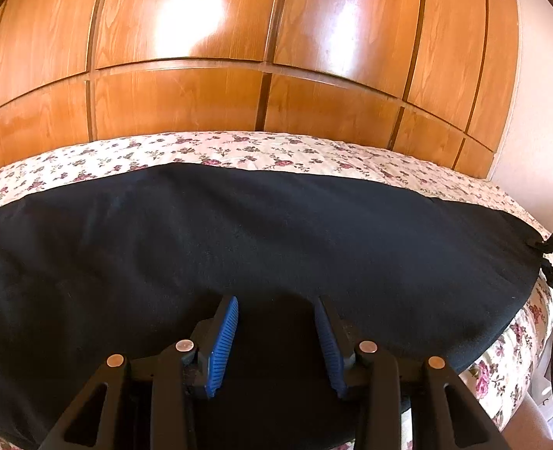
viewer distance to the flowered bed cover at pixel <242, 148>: 0.369 m
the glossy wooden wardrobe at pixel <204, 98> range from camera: 0.432 m
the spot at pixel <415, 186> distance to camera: 0.368 m
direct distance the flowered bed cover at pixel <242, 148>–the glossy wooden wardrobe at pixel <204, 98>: 0.182 m
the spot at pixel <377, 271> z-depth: 0.154 m
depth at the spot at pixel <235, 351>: 0.102 m
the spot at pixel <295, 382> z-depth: 0.093 m
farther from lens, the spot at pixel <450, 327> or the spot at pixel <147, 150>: the spot at pixel <147, 150>
